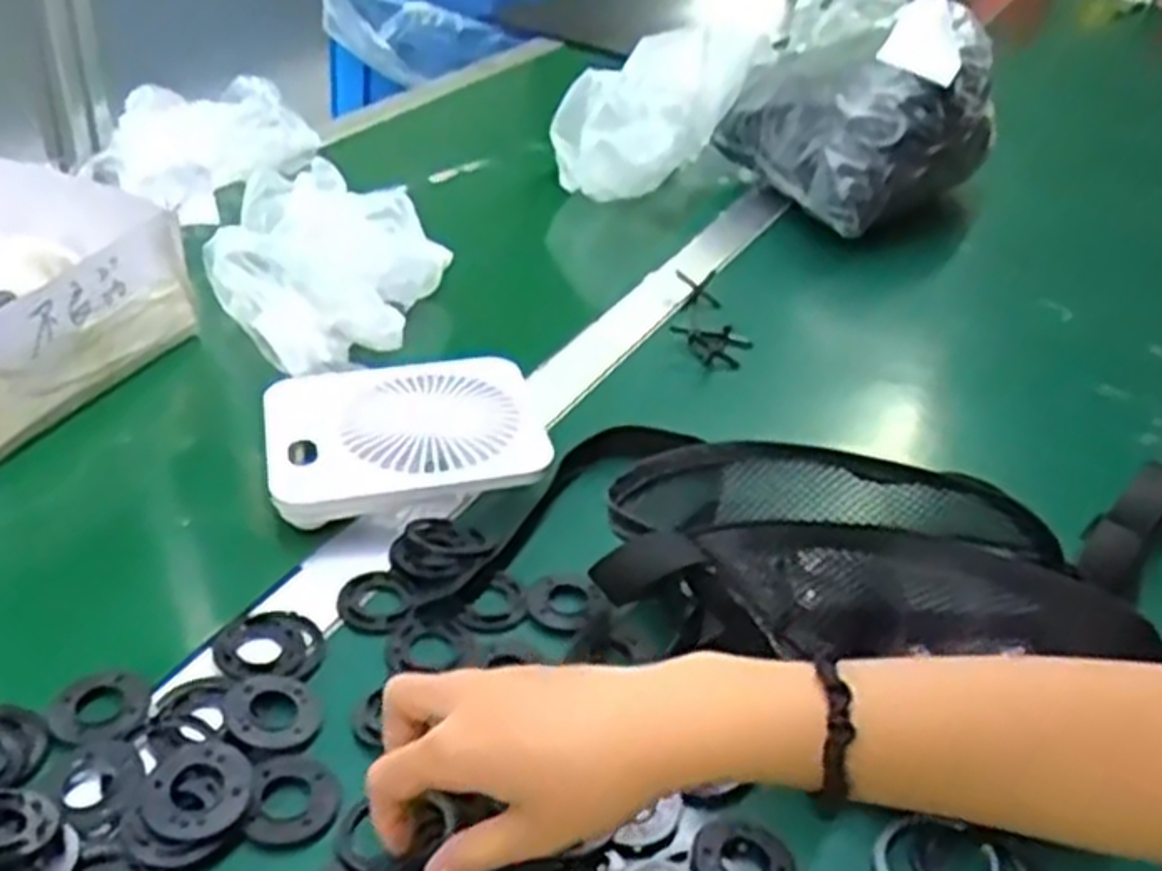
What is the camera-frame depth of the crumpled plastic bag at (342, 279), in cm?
81.8
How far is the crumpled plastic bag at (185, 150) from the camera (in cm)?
101.0
